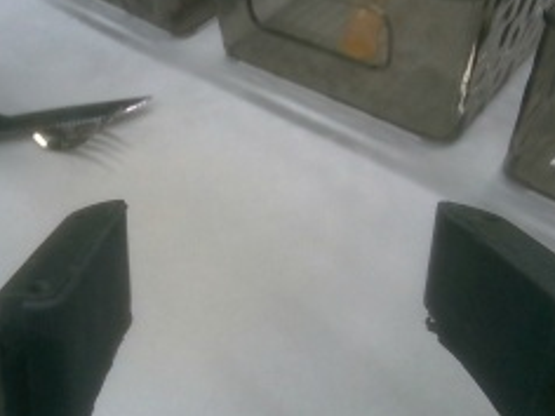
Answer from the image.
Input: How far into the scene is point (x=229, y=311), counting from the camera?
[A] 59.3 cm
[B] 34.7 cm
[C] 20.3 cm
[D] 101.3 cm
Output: C
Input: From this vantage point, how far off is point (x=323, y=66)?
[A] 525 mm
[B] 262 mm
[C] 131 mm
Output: B
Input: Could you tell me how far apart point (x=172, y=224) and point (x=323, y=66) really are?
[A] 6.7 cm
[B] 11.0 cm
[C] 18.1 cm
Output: B
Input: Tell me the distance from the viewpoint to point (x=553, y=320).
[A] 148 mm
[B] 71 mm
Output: B
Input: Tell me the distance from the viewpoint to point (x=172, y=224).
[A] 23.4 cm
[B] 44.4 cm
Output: A
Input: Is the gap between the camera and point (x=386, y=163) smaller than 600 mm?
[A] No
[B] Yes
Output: B
